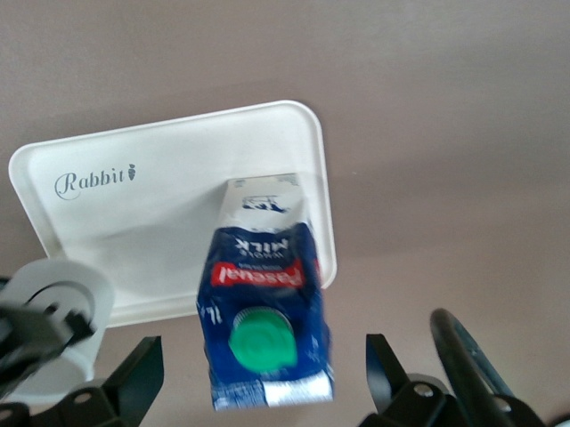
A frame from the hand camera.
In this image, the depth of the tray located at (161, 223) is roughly 372 millimeters.
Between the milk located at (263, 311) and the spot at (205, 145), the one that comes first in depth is the milk located at (263, 311).
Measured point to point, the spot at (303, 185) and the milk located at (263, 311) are 199 millimeters apart.
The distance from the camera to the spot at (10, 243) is 374 millimeters.
